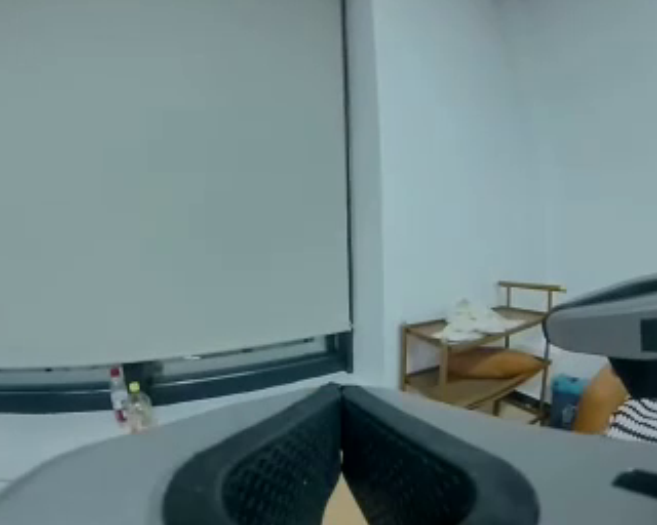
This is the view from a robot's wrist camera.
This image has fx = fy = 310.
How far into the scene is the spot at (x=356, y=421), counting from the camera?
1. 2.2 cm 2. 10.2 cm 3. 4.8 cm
2
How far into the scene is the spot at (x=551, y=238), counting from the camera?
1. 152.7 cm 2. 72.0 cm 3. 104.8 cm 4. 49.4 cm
1
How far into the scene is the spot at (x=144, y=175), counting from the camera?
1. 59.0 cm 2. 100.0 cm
2
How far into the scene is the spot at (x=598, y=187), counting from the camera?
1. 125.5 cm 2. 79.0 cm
1
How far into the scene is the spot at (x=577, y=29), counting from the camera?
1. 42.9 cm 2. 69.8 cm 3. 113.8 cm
3
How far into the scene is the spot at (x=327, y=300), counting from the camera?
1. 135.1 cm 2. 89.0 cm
1
